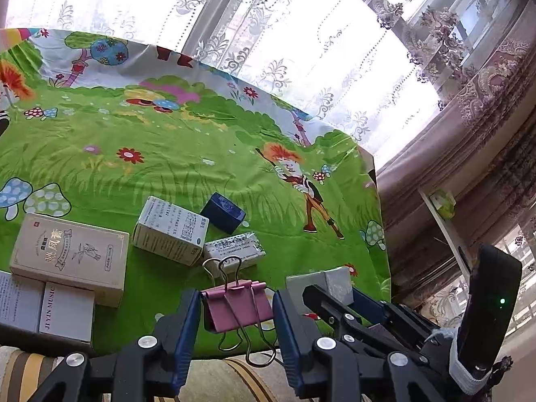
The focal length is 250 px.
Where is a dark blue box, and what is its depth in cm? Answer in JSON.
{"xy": [224, 215], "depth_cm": 30.7}
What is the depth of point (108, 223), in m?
0.25
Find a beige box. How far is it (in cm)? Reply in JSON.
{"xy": [53, 249], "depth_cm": 15.4}
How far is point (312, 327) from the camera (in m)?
0.09
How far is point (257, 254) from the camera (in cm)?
29.2
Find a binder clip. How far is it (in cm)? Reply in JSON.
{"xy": [238, 304], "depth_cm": 11.7}
